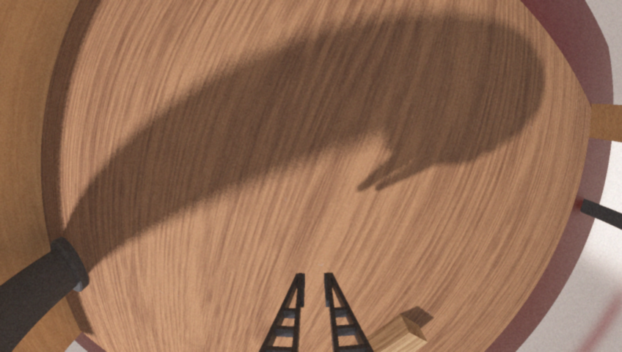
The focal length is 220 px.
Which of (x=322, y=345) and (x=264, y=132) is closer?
(x=264, y=132)

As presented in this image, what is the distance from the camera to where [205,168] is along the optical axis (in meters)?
0.16

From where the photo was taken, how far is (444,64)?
151 millimetres

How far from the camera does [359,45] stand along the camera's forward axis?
0.15 m

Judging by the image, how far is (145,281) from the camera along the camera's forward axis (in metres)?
0.18

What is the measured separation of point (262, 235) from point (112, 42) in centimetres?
25.1

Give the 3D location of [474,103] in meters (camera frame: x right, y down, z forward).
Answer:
(0.150, -0.067, 0.158)

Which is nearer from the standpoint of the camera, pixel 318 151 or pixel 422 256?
pixel 318 151

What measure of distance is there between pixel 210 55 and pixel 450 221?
0.838 feet

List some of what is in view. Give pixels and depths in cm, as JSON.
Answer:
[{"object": "block", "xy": [397, 336], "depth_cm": 17.7}]

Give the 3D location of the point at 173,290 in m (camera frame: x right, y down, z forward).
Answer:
(-0.150, 0.125, 0.187)

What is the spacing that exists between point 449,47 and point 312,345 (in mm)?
339

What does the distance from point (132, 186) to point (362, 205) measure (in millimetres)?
211

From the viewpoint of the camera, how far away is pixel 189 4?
133 mm

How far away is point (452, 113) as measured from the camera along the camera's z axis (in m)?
0.16

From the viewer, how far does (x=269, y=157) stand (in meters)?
0.16

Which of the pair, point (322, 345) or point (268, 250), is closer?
point (268, 250)

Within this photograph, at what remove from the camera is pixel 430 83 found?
0.507 feet
